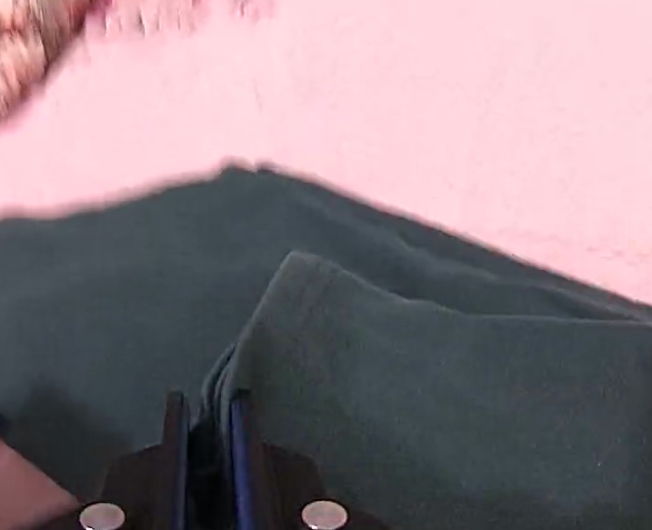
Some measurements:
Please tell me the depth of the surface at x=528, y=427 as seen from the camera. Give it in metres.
Around 0.149m.
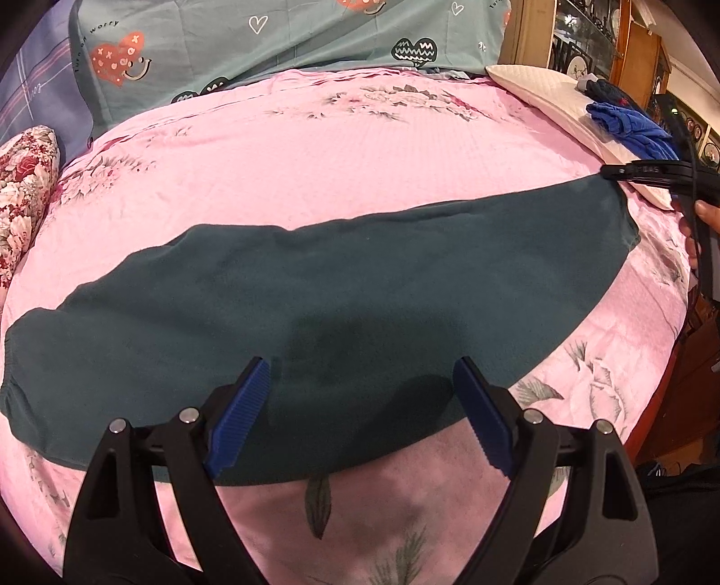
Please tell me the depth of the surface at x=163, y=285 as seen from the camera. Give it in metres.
Around 0.151m.
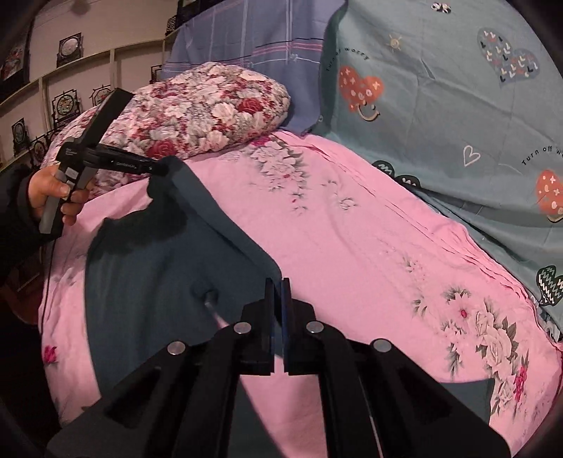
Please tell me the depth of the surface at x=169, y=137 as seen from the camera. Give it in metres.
Around 0.440m.
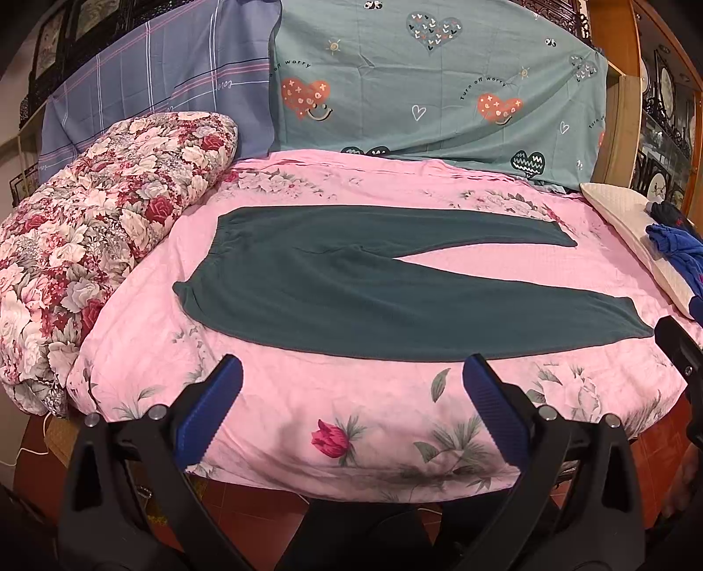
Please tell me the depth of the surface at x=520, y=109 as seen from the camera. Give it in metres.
Around 0.602m.
